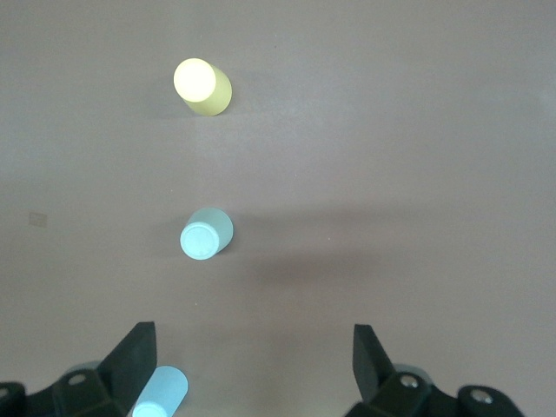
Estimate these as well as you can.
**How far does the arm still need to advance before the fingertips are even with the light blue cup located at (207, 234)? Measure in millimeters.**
318 mm more.

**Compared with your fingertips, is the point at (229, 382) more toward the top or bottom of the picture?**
The point at (229, 382) is nearer the bottom of the picture than the fingertips.

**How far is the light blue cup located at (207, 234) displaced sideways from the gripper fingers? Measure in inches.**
3.5 in left or so.

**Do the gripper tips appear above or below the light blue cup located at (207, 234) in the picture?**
The gripper tips appear below the light blue cup located at (207, 234) in the picture.

